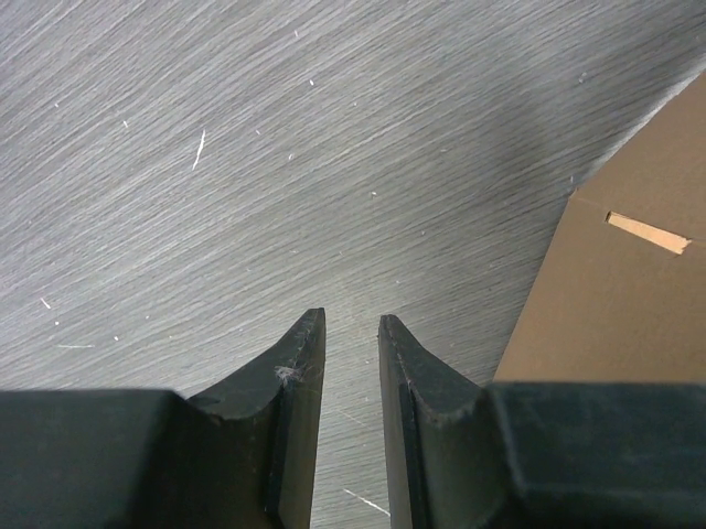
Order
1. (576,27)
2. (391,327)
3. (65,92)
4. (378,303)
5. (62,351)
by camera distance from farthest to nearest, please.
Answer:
(62,351) → (65,92) → (378,303) → (576,27) → (391,327)

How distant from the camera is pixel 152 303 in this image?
0.998 feet

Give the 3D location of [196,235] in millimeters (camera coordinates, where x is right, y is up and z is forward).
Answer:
(-102, 20, 282)

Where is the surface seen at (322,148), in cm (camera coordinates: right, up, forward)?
(-1.8, 6.7, 24.7)

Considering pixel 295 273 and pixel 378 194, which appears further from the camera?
pixel 295 273

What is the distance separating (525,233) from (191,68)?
215mm

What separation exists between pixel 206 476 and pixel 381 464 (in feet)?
0.87

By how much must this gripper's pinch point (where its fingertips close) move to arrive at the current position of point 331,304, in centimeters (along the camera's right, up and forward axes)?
(-1.1, -0.7, 11.9)

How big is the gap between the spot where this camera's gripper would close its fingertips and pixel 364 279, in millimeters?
110

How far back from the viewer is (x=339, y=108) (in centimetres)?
23.9

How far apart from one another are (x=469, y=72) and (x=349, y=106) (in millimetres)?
65

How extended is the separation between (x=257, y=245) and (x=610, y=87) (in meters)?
0.21

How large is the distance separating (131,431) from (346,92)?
0.23 m

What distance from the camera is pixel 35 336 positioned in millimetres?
342

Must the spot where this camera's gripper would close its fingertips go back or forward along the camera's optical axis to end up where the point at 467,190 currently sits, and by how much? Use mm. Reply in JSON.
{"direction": "forward", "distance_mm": 82}

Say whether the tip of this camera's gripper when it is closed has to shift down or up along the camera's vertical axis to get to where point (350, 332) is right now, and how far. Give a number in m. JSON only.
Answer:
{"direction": "down", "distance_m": 0.024}

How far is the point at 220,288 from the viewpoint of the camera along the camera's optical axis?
287mm

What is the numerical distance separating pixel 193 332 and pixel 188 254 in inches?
2.20

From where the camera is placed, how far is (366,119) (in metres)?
0.24

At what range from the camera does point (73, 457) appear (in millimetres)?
32

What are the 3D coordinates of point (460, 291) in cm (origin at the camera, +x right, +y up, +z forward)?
(6.1, -1.4, 24.5)

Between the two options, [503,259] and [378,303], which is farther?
[378,303]

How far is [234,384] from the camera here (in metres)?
0.08

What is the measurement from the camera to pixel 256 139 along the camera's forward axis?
0.839ft

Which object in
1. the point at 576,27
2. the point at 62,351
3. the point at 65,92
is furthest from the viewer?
the point at 62,351

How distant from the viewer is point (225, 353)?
29.8 centimetres
